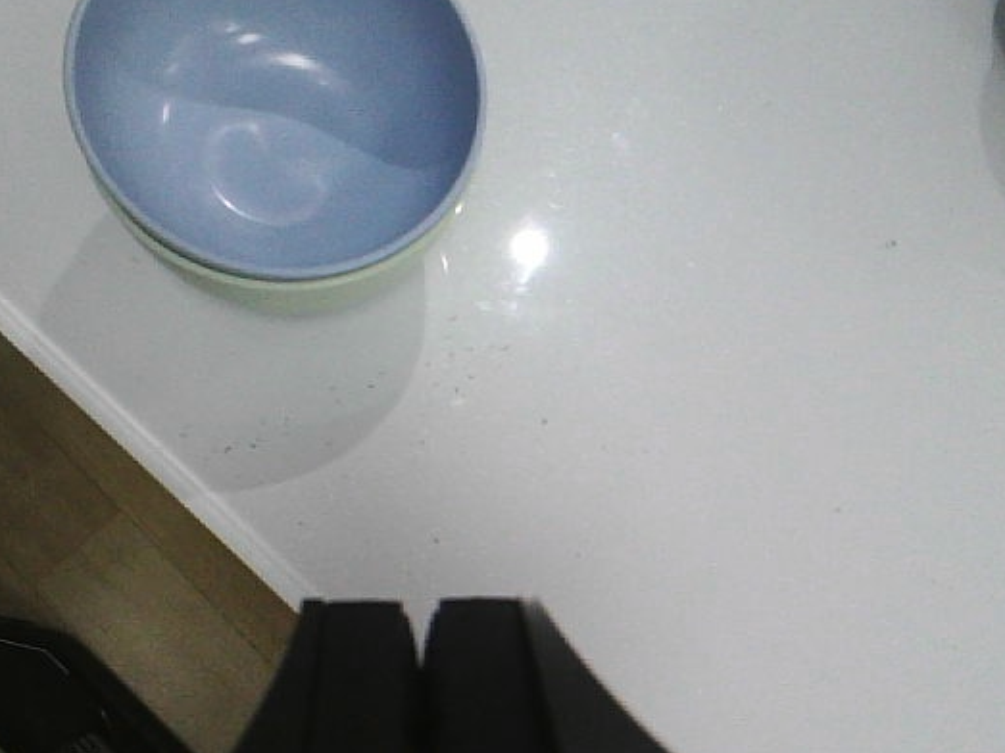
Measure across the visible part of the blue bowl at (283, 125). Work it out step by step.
Real size: about 13.1 cm
Edge pixels: (73, 129), (479, 129)
Size in the image = 479 - 73 = 406 px
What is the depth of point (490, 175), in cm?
39.1
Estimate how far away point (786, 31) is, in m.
0.432
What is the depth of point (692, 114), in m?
0.410
